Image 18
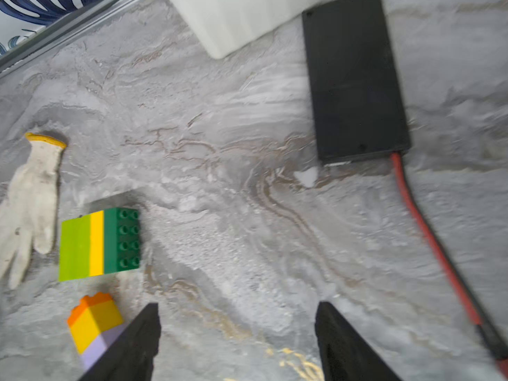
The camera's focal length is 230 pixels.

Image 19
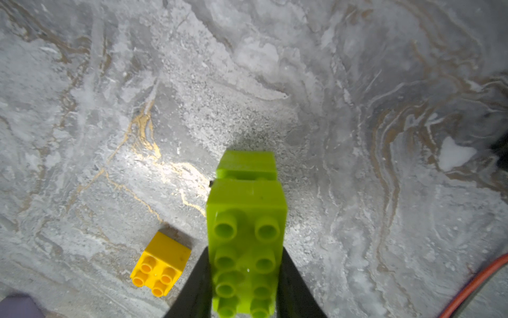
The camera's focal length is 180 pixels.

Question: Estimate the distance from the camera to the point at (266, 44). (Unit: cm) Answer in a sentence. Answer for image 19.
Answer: It's 9.6 centimetres away.

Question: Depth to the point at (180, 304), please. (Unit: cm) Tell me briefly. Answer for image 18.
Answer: Roughly 23.9 centimetres.

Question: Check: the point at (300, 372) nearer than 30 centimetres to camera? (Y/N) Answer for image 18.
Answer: Y.

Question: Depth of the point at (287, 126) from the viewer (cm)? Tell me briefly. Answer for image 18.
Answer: Roughly 23.9 centimetres from the viewpoint.

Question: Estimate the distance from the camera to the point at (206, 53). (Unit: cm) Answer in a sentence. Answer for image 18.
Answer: I'd estimate 28.6 centimetres.

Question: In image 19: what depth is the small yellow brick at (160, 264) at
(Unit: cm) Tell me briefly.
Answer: Approximately 12.7 centimetres.

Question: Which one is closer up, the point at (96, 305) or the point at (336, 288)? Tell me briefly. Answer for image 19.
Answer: The point at (336, 288), I think.

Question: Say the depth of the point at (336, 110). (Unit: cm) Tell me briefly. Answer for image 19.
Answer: Roughly 10.5 centimetres from the viewpoint.

